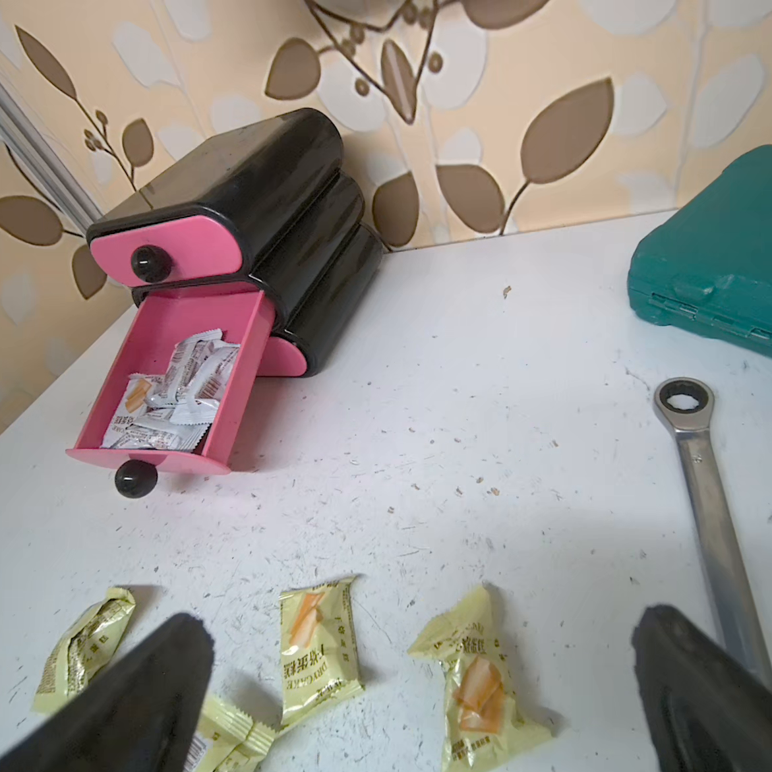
- If a cloth is pulled across the picture starting from the right edge, which gets covered first: the knob @ (149, 262) or the wrench @ (686, 421)?
- The wrench.
- If a perception system reported the wrench @ (686, 421)'s side relative to the gripper in the camera view with left and right swapped by a bug, which side would it report, right or left?
- Left.
- Does a band rising from the image's bottom edge touch the wrench @ (686, 421) before it touches the knob @ (149, 262)?
- Yes.
- Sweeping sideways from the photo's centre, which direction gets you to the edge without ever passing the knob @ (149, 262), right or left?
- Right.
